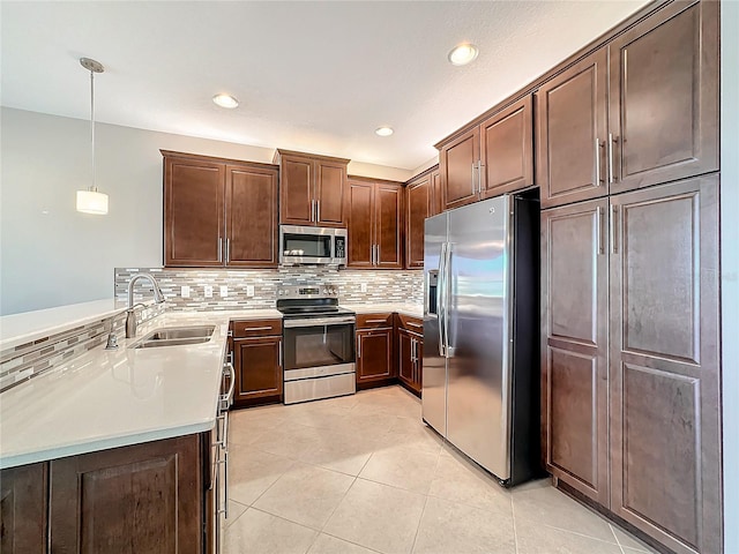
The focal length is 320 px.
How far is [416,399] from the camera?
3.35 metres

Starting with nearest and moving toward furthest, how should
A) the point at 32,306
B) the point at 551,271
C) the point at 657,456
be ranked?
the point at 657,456 < the point at 551,271 < the point at 32,306

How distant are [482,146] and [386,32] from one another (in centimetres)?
98

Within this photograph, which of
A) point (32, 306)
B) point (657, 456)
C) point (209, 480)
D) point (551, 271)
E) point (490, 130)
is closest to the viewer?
point (209, 480)

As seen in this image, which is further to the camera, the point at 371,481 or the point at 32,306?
the point at 32,306

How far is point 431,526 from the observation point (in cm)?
165

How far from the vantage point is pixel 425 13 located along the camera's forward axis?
1.72 meters

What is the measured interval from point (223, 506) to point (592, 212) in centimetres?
253

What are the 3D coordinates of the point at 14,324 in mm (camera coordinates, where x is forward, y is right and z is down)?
(1291, -1441, 194)

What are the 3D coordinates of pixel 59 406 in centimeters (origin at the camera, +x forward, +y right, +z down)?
(100, -98, 41)

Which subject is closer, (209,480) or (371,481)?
(209,480)

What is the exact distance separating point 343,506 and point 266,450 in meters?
0.84

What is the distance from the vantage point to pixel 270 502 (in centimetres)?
183

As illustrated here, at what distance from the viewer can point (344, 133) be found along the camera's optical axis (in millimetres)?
3250

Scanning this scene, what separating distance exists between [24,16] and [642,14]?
317 cm

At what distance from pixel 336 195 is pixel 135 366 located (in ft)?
8.59

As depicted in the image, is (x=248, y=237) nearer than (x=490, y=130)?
No

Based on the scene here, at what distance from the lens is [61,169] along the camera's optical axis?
290 centimetres

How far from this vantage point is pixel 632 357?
1.53 m

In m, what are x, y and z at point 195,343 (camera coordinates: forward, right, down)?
(2.01, -1.10, 0.42)

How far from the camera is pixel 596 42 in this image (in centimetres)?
165

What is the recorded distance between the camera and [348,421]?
284 cm

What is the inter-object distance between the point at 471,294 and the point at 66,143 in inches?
150
